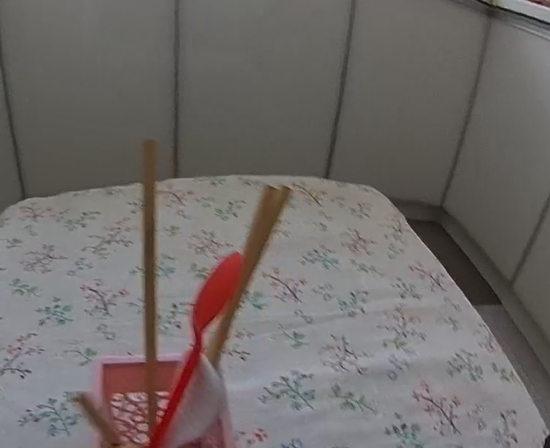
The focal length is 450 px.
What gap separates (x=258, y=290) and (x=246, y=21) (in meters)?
0.739

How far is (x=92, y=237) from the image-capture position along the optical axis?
0.529 metres

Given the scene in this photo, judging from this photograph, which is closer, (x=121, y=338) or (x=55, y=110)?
(x=121, y=338)

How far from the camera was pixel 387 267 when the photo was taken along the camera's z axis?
57.3 cm

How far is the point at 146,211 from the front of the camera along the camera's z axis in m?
0.237

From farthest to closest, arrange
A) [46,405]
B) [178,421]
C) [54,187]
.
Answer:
[54,187]
[46,405]
[178,421]

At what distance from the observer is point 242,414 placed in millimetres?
343

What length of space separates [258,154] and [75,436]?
94.5 centimetres

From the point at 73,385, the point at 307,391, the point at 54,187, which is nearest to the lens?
the point at 73,385

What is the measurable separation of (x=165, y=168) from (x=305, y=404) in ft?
2.865

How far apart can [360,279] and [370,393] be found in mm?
178

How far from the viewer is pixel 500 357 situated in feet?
1.506

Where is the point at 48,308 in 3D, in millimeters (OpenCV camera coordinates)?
(-230, 78, 412)

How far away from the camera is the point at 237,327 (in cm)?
43.6

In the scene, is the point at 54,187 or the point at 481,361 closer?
the point at 481,361

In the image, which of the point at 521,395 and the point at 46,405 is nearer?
the point at 46,405

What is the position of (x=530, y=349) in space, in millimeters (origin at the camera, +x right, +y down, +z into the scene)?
(674, 262, 1000)

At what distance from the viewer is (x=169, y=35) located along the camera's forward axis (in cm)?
95.5

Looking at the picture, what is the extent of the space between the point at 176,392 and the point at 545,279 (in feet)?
3.307

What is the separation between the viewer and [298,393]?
1.214ft

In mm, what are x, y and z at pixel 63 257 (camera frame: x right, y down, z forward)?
(-247, 31, 488)

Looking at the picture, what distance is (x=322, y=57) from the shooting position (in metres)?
1.063

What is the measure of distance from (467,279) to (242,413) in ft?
3.400
